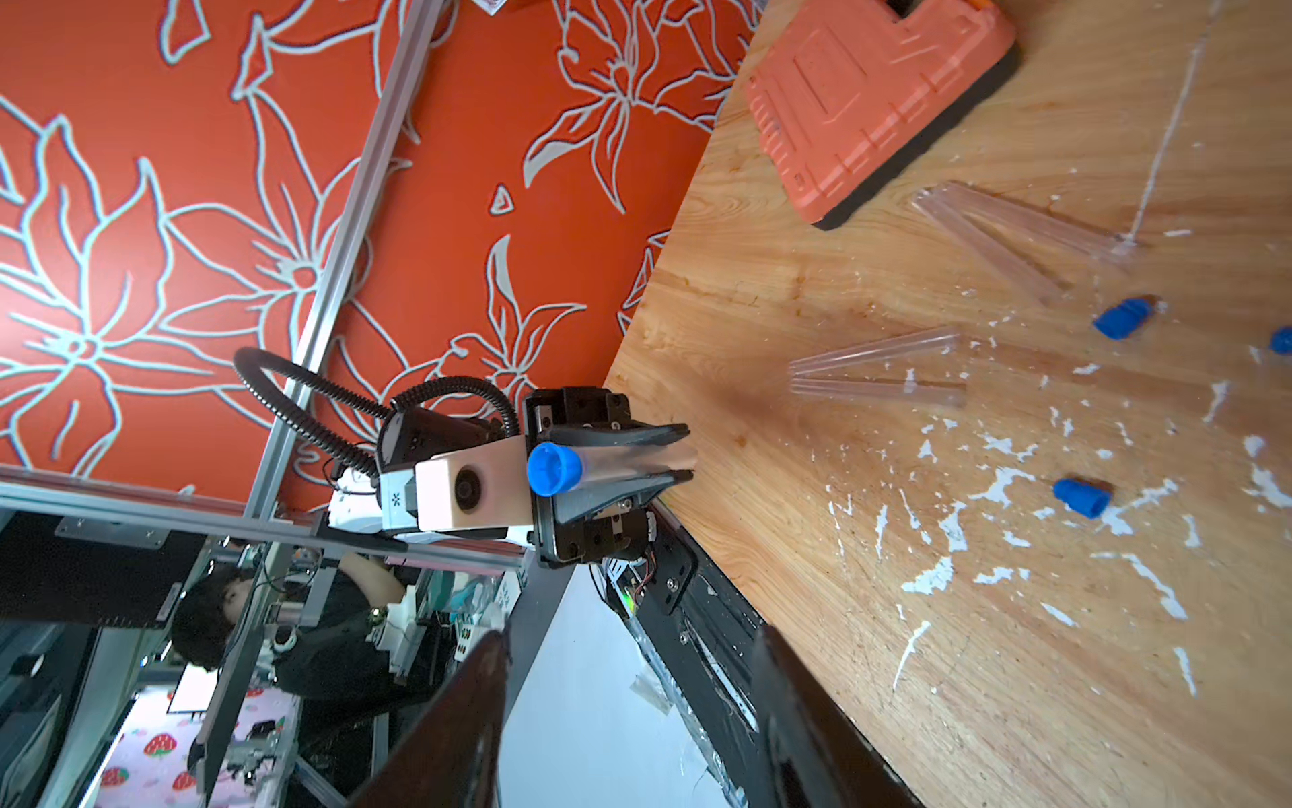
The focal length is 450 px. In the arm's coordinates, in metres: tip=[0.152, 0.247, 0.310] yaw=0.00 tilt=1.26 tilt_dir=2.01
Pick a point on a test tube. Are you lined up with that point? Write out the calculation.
Test tube: pixel (939, 338)
Where the gripper would land, going straight down: (1076, 692)
Error right in the image ≈ 0.010 m, after correcting for the viewing angle (in raw pixels, the point is left of the landing spot)
Error up in the image ≈ 0.215 m
Image right, in the arm's axes = (cos(yaw), sin(yaw)) = (cos(0.00), sin(0.00)) = (1.000, 0.000)
Image up, in the arm's axes = (-sin(yaw), cos(yaw)) = (0.000, 1.000)
Move = error right × image right + error up × image up = 0.010 × (1.000, 0.000) + 0.215 × (0.000, 1.000) = (0.010, 0.215) m
Target = tip + move = (0.152, 0.247) + (0.010, 0.215) = (0.162, 0.462) m
Distance to move = √(0.010² + 0.215²) = 0.215 m
Lined up (within 0.02 m)? 0.215 ≥ 0.02, so no
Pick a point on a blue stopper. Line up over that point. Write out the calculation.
Blue stopper: pixel (1079, 495)
Where the gripper would land, going straight down: (1076, 692)
Error right in the image ≈ 0.041 m
Error up in the image ≈ 0.088 m
Image right, in the arm's axes = (cos(yaw), sin(yaw)) = (cos(0.00), sin(0.00)) = (1.000, 0.000)
Image up, in the arm's axes = (-sin(yaw), cos(yaw)) = (0.000, 1.000)
Move = error right × image right + error up × image up = 0.041 × (1.000, 0.000) + 0.088 × (0.000, 1.000) = (0.041, 0.088) m
Target = tip + move = (0.152, 0.247) + (0.041, 0.088) = (0.193, 0.335) m
Distance to move = √(0.041² + 0.088²) = 0.097 m
Lined up to begin with (within 0.02 m)? 0.097 ≥ 0.02, so no
